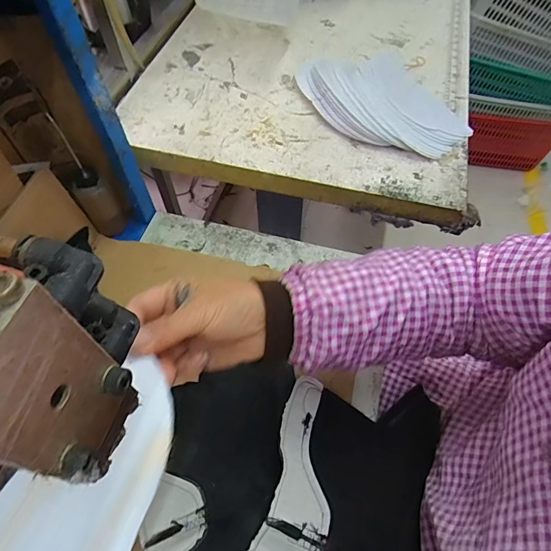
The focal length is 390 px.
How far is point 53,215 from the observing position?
0.49m

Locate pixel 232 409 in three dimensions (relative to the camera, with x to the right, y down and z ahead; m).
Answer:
(-0.045, 0.140, 0.411)

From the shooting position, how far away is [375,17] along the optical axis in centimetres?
75.0

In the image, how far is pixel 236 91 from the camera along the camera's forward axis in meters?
0.65

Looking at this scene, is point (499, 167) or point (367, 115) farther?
point (499, 167)

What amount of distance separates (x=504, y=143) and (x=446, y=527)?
1455mm

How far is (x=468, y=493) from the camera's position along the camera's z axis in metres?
0.34

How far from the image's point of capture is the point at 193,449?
1.267ft

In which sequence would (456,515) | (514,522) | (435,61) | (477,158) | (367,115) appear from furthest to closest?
(477,158) > (435,61) > (367,115) > (456,515) > (514,522)

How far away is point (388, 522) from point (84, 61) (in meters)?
0.54

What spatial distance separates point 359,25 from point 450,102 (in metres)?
0.27

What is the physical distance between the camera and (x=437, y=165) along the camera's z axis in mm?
550

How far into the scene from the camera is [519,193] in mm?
1437

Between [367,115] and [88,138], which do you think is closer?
[88,138]

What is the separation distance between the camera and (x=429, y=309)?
337 mm

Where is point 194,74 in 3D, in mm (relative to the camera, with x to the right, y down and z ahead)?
(-139, -346, 675)

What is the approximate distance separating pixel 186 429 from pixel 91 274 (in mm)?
316

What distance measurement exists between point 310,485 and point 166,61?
693 millimetres

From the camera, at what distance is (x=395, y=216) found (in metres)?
0.54

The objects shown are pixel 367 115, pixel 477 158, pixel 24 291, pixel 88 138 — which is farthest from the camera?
pixel 477 158

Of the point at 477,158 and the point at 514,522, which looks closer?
the point at 514,522

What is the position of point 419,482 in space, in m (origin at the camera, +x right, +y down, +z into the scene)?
(0.148, 0.212, 0.403)

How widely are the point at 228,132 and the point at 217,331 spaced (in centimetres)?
40.3
